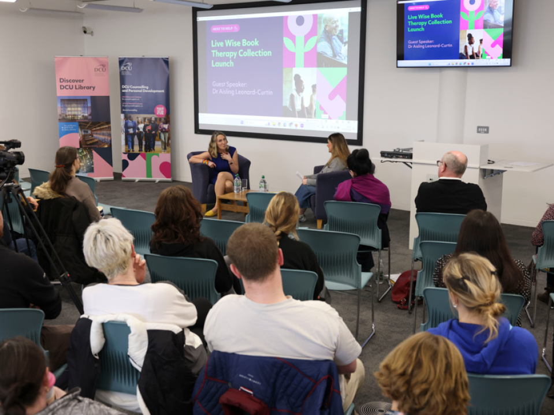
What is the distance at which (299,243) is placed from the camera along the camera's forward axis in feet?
9.66

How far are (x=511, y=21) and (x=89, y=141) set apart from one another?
24.2ft

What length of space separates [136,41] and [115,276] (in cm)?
879

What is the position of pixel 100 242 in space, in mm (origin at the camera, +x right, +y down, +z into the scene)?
(-738, 147, 2204)

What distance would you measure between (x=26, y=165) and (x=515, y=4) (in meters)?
8.82

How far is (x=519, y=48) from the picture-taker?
6.40m

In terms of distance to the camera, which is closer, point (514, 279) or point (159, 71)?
point (514, 279)

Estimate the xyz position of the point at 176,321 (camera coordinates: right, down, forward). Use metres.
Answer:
(-0.41, 0.47, 2.16)

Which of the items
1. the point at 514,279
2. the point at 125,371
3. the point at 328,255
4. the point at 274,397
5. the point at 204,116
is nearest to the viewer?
the point at 274,397

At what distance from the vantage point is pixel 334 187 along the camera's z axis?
20.6 feet

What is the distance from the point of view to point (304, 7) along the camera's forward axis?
26.0 feet

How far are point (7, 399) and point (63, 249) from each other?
2.76m

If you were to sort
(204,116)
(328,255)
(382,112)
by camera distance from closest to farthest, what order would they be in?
(328,255) → (382,112) → (204,116)

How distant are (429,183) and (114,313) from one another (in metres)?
2.97

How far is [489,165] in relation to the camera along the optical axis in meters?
5.45

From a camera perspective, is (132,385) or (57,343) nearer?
(132,385)

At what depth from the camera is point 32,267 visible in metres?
2.47

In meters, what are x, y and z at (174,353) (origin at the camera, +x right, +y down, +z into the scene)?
(-0.39, 0.56, 2.01)

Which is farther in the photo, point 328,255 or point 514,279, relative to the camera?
point 328,255

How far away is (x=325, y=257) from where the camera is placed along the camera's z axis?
3.57 meters

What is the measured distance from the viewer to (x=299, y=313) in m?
1.81

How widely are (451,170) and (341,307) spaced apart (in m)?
1.40

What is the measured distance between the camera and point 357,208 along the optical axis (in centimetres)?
421
